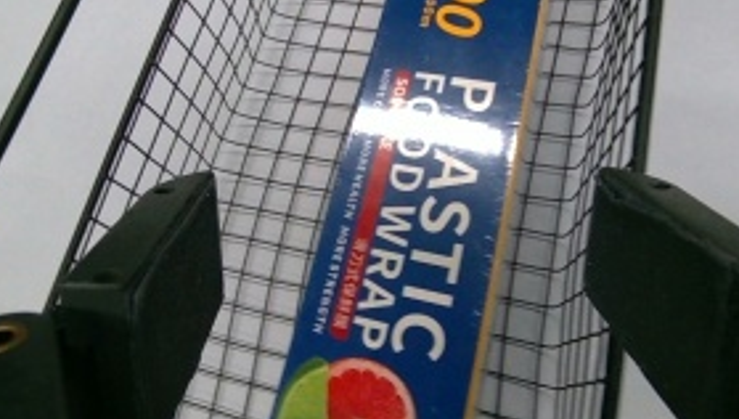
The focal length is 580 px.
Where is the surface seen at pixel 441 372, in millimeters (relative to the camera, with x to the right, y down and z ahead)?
(19, 42, 154)

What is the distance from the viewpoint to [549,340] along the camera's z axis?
20.7 cm

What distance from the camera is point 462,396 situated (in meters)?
0.15

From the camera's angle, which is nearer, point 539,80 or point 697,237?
point 697,237

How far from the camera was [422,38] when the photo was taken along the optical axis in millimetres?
183

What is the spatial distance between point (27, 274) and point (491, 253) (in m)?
0.21

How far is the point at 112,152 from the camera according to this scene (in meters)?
0.17

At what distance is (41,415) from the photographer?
0.168ft

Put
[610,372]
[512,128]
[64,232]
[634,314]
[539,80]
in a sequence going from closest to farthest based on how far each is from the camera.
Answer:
1. [634,314]
2. [610,372]
3. [512,128]
4. [539,80]
5. [64,232]

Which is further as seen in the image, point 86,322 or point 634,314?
point 634,314

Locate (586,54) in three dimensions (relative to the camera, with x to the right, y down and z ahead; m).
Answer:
(0.089, -0.064, 0.233)

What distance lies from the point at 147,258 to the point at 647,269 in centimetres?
6.7

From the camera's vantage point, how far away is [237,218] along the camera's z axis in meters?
0.24

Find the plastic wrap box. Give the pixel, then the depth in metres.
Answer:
(459,112), 0.173 metres

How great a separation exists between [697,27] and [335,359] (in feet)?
0.63

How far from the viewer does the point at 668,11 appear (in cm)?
23.1

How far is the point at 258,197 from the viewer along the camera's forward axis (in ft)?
0.80

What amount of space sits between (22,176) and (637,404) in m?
0.27
